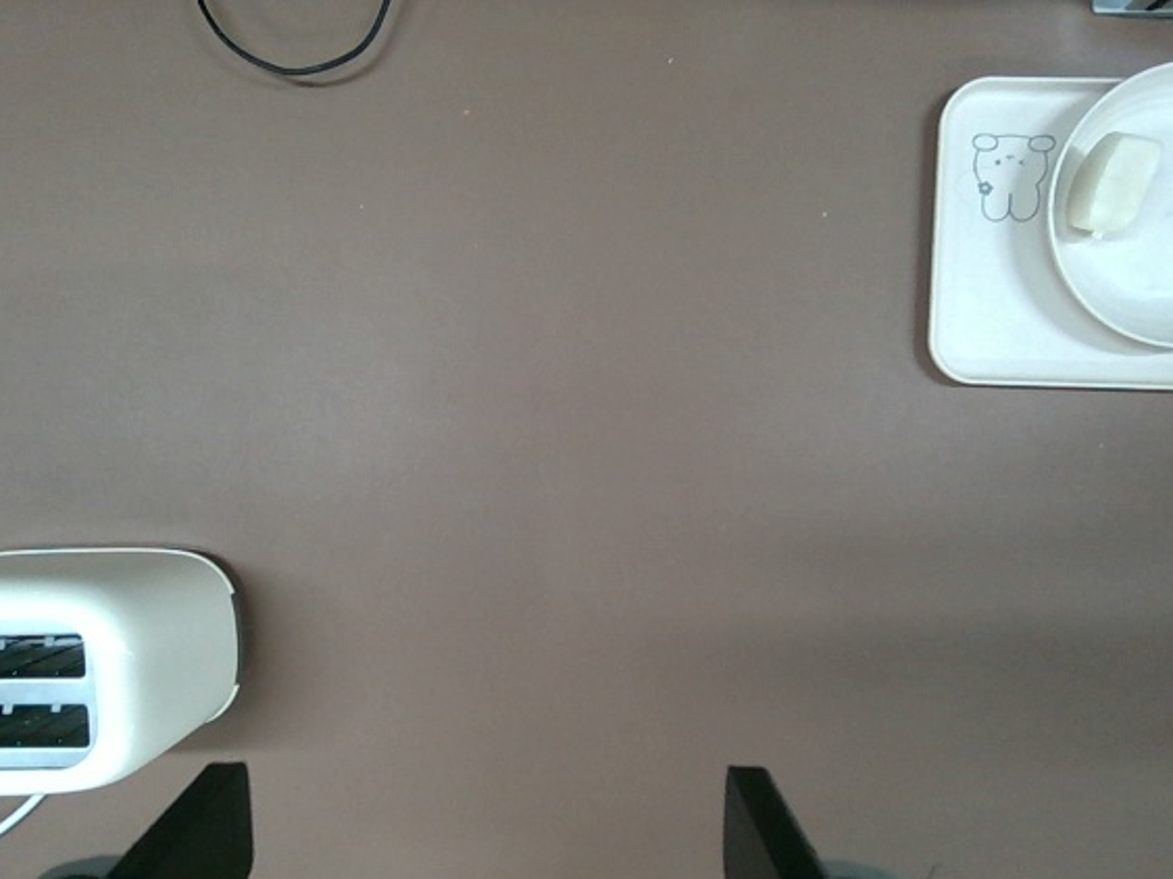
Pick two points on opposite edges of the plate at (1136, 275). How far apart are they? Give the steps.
Real size ≈ 17.4 cm
Edges: (1122, 82), (1122, 334)
Apparent size = 334 - 82 = 252 px
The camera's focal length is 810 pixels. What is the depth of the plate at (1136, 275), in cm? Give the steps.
Depth = focal length · real size / apparent size = 810 · 17.4 / 252 = 55.9 cm
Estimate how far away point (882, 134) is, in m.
0.59
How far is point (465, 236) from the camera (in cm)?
60.3
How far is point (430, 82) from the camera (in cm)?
59.7
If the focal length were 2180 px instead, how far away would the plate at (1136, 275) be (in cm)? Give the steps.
Depth = focal length · real size / apparent size = 2180 · 17.4 / 252 = 150.5 cm
